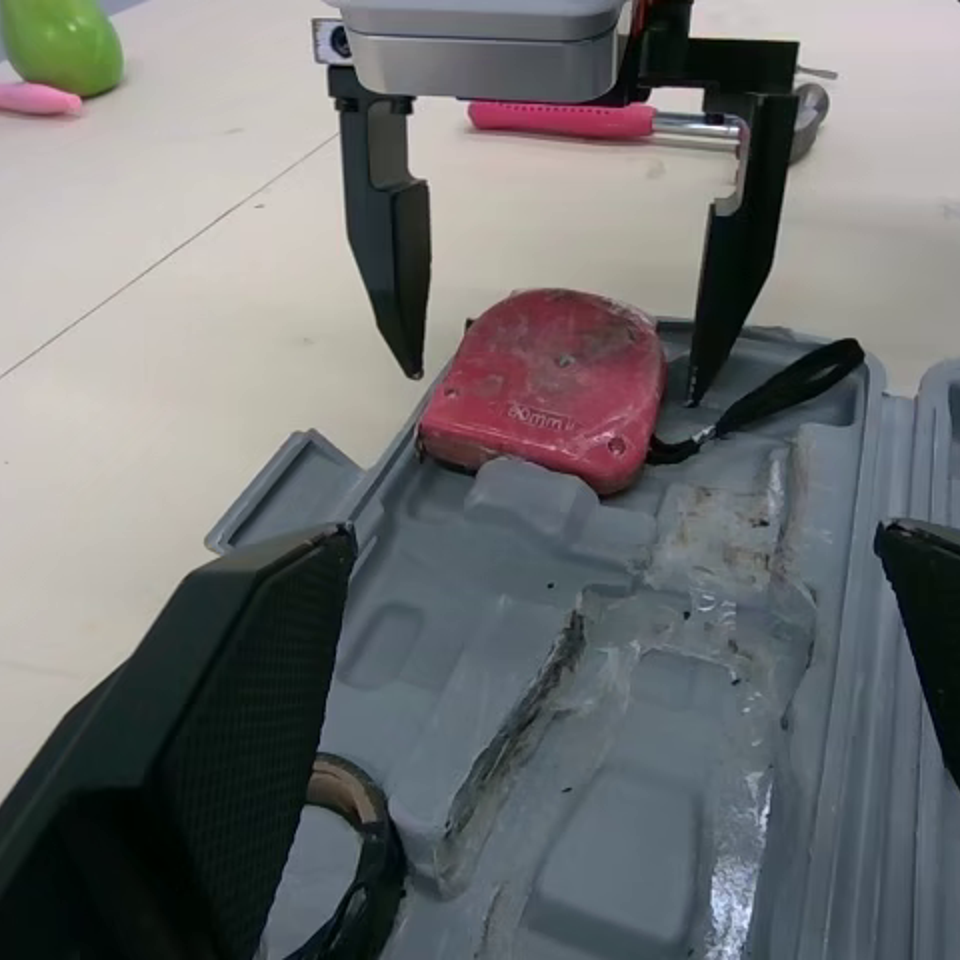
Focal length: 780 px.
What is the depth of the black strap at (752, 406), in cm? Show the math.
Actual size ≈ 6.5 cm
Edges: (649, 463), (861, 347)
Apparent size = √((861 - 649)² + (463 - 347)²) = 242 px
Depth = focal length × actual size / apparent size = 780 × 6.5 / 242 = 21.0 cm
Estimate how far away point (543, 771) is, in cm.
15.0
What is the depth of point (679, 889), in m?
0.131
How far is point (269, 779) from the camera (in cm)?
7.4
